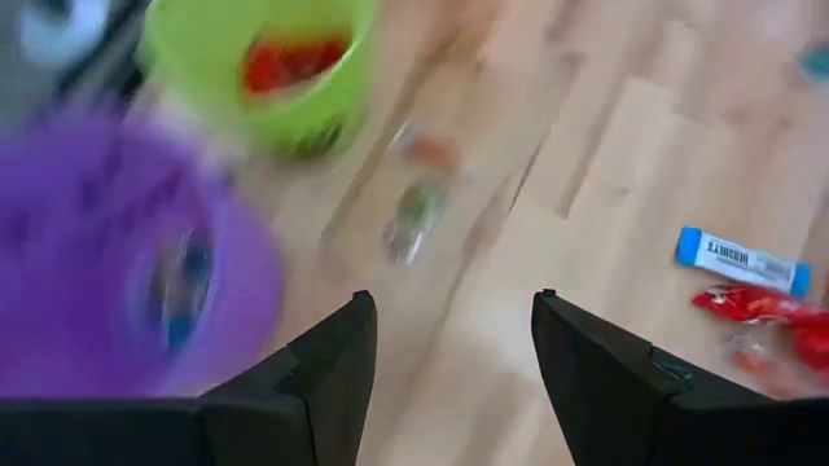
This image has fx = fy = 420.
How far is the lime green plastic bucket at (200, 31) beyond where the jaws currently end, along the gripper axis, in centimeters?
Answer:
Approximately 24.6 centimeters.
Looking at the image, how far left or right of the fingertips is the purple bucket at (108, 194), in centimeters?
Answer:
23.1 centimeters to the left.
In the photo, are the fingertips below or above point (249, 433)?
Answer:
Above.
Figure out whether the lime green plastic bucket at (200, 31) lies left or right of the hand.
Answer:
Left.
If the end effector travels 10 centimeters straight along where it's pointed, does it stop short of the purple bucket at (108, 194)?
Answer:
Yes.
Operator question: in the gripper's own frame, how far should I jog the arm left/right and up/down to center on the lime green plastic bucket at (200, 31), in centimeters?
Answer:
17.4 centimeters to the left and 9.4 centimeters up.
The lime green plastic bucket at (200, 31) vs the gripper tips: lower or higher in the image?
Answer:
Higher.
